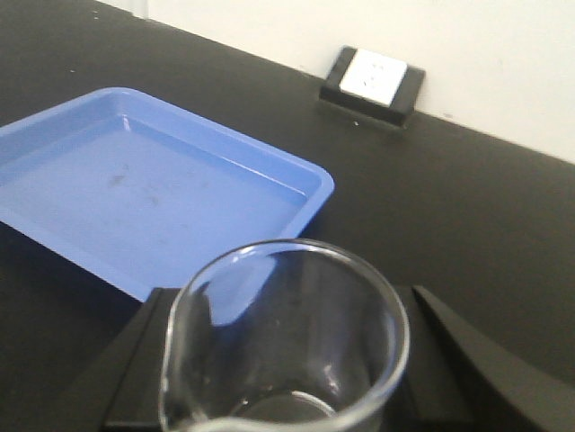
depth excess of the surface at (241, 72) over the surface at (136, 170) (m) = 0.280
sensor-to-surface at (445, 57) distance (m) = 0.715
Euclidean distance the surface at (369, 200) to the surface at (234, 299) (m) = 0.435
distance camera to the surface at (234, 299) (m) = 0.114
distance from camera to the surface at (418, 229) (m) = 0.504
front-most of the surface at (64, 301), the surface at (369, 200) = surface at (64, 301)
